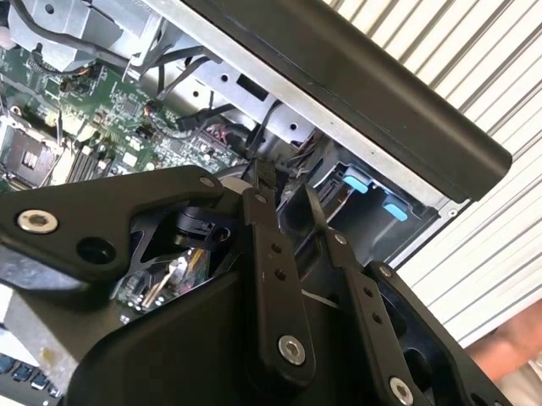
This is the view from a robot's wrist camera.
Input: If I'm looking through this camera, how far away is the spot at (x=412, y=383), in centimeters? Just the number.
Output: 6.9
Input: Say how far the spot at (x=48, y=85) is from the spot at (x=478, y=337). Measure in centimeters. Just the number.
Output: 61.0
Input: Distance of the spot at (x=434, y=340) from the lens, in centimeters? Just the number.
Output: 9.1
